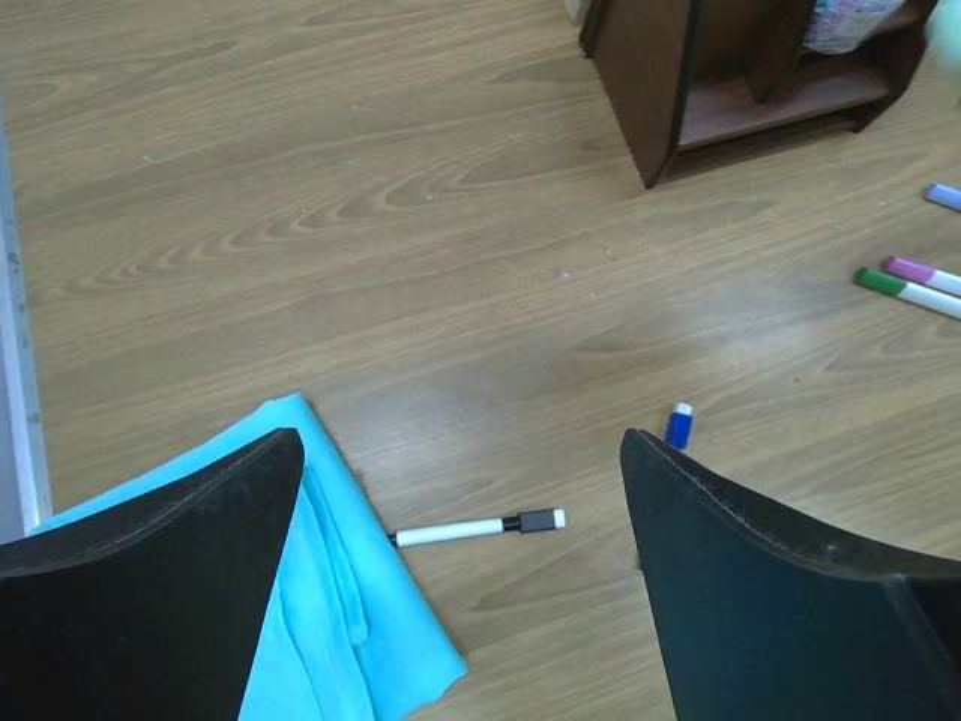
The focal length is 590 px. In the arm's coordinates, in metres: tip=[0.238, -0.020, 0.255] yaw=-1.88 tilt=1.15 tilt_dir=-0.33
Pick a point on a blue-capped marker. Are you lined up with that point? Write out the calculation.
Blue-capped marker: at (682, 419)
Where the gripper would land if it went straight down: (459, 497)
Gap right in the image ~ 0.146 m
Gap up in the image ~ 0.049 m
Image right, in the arm's axes = (cos(yaw), sin(yaw)) = (cos(-1.88), sin(-1.88)) = (-0.304, -0.953)
Image up, in the arm's axes = (-sin(yaw), cos(yaw)) = (0.953, -0.304)
Move = gap right * image right + gap up * image up = 0.146 * (-0.304, -0.953) + 0.049 * (0.953, -0.304) = (0.002, -0.154) m
New position = tip + move = (0.238, -0.020) + (0.002, -0.154) = (0.240, -0.174) m
Distance to move = sqrt(0.002**2 + (-0.154)**2) = 0.154 m
Lined up (within 0.02 m)? 0.154 >= 0.02, so no
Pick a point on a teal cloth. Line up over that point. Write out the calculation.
Teal cloth: at (355, 646)
Where the gripper would land if it went straight down: (459, 497)
Gap right in the image ~ -0.060 m
Gap up in the image ~ -0.086 m
Image right, in the arm's axes = (cos(yaw), sin(yaw)) = (cos(-1.88), sin(-1.88)) = (-0.304, -0.953)
Image up, in the arm's axes = (-sin(yaw), cos(yaw)) = (0.953, -0.304)
Move = gap right * image right + gap up * image up = -0.060 * (-0.304, -0.953) + (-0.086) * (0.953, -0.304) = (-0.064, 0.083) m
New position = tip + move = (0.238, -0.020) + (-0.064, 0.083) = (0.174, 0.063) m
Distance to move = sqrt((-0.064)**2 + 0.083**2) = 0.105 m
Lined up already (within 0.02 m)? 0.105 >= 0.02, so no
